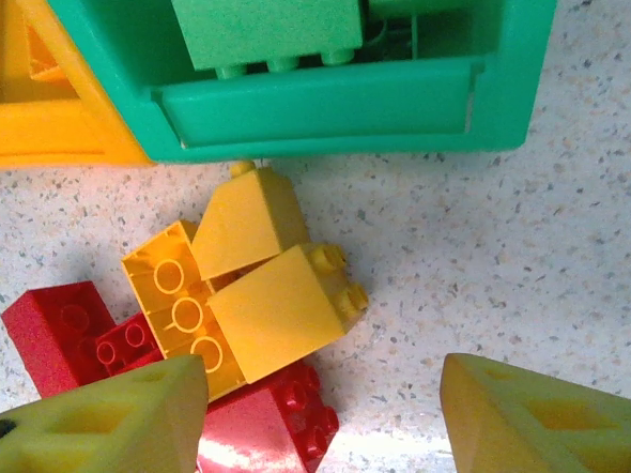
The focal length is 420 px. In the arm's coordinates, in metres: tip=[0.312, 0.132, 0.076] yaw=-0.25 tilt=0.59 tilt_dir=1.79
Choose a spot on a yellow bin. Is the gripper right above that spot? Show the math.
Yellow bin: pixel (43, 111)
Where the gripper would land: (373, 322)
Offset right in the image ≈ -0.107 m
Offset up in the image ≈ 0.076 m
Image right, in the arm's axes = (cos(yaw), sin(yaw)) = (cos(-0.25), sin(-0.25)) = (0.969, -0.247)
Image up, in the arm's axes = (-sin(yaw), cos(yaw)) = (0.247, 0.969)
Move = offset right × image right + offset up × image up = -0.107 × (0.969, -0.247) + 0.076 × (0.247, 0.969) = (-0.085, 0.100) m
Goal = tip + move = (0.312, 0.132) + (-0.085, 0.100) = (0.227, 0.232) m
Length of the move = √((-0.085)² + 0.100²) = 0.131 m
Lined up (within 0.02 m)? 0.131 ≥ 0.02, so no
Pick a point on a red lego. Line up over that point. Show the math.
Red lego: pixel (55, 323)
Where the gripper would land: (373, 322)
Offset right in the image ≈ -0.122 m
Offset up in the image ≈ -0.001 m
Image right, in the arm's axes = (cos(yaw), sin(yaw)) = (cos(-0.25), sin(-0.25)) = (0.969, -0.247)
Image up, in the arm's axes = (-sin(yaw), cos(yaw)) = (0.247, 0.969)
Move = offset right × image right + offset up × image up = -0.122 × (0.969, -0.247) + (-0.001) × (0.247, 0.969) = (-0.118, 0.029) m
Goal = tip + move = (0.312, 0.132) + (-0.118, 0.029) = (0.194, 0.161) m
Length of the move = √((-0.118)² + 0.029²) = 0.122 m
Lined up before the move (within 0.02 m)? 0.122 ≥ 0.02, so no
